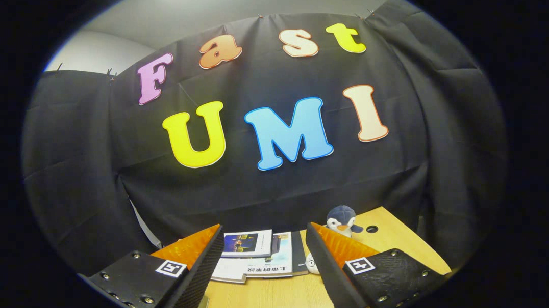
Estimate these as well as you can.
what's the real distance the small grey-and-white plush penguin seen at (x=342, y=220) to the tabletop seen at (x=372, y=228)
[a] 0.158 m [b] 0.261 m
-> [b] 0.261 m
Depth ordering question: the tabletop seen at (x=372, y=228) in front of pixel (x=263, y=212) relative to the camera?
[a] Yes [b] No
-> [a] Yes
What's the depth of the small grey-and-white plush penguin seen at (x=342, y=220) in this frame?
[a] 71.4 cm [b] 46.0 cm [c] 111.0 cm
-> [b] 46.0 cm
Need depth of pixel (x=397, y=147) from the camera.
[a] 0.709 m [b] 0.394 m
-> [a] 0.709 m
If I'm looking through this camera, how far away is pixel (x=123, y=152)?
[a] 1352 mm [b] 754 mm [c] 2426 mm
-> [b] 754 mm
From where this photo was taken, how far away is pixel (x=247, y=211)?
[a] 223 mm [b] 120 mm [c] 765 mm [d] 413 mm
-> [c] 765 mm
